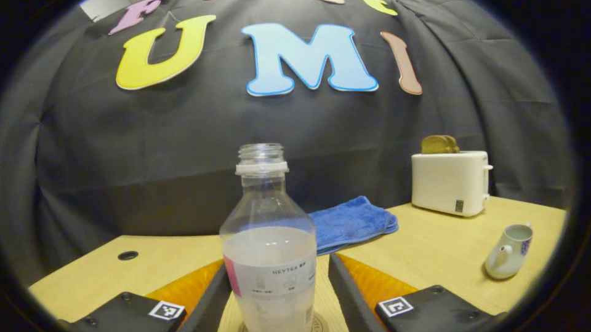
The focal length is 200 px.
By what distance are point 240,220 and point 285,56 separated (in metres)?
0.503

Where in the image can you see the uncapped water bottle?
(269,256)

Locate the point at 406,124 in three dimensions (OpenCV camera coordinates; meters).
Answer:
(0.355, -0.152, 0.541)

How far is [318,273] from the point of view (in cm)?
26.6

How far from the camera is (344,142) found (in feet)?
1.600

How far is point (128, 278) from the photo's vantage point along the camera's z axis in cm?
20.3

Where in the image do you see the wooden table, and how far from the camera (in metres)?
[434,251], 0.250 metres

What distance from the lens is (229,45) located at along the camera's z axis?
1.390 feet

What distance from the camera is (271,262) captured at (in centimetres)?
9.4

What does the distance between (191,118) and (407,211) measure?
0.637 meters

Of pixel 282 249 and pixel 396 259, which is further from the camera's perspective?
pixel 396 259

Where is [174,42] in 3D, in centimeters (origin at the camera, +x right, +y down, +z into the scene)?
(-34.5, -43.3, 39.2)

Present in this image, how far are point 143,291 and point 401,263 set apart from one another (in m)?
0.425

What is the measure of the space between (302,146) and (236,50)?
13.71 inches

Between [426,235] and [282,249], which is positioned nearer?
[282,249]

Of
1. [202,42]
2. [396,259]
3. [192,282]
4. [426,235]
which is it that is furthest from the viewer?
[202,42]

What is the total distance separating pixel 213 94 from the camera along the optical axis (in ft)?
1.375

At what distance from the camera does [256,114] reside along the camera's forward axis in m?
0.440

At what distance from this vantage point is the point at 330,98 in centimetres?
47.7
